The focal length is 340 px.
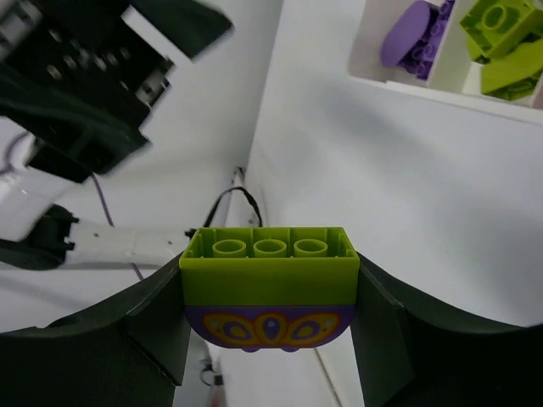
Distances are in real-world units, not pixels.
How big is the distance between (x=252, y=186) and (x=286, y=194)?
0.216m

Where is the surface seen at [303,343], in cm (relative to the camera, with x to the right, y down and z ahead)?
(1.0, 5.2, 12.7)

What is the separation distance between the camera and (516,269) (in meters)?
0.230

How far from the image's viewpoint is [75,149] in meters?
0.206

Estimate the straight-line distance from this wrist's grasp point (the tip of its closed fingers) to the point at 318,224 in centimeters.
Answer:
35.4

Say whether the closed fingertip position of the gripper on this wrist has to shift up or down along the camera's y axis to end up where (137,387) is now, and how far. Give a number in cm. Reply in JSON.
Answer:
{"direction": "down", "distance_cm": 2.0}

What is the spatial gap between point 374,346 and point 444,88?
0.808 feet

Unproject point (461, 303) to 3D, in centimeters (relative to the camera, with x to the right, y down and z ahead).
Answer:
(14.9, 7.7, 26.8)

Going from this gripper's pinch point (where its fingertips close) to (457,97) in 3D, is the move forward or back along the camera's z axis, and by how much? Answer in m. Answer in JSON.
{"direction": "forward", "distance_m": 0.063}

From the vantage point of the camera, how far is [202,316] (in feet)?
0.399

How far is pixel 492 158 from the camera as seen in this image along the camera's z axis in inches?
9.87

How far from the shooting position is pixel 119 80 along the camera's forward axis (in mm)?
232

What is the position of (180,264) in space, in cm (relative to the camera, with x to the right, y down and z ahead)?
(-3.4, 2.0, 11.6)

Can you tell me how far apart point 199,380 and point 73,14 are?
155.0 centimetres

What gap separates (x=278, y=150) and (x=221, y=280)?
1.871 ft

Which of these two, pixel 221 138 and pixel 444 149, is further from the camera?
pixel 221 138

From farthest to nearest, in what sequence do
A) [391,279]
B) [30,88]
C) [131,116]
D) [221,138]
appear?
[221,138]
[131,116]
[30,88]
[391,279]

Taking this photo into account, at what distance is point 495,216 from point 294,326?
7.93 inches

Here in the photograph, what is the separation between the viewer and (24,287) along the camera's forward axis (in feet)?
3.023

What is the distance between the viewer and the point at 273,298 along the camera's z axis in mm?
119

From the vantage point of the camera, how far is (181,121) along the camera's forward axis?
2.804 ft

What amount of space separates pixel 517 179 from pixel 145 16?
0.917ft

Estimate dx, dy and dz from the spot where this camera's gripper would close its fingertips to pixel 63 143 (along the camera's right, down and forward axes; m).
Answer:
(-0.129, -0.061, 0.054)

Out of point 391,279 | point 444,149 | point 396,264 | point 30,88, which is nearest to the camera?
point 391,279

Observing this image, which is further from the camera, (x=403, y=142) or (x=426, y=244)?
(x=403, y=142)

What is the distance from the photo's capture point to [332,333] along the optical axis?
0.414 ft

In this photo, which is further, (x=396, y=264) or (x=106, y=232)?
(x=106, y=232)
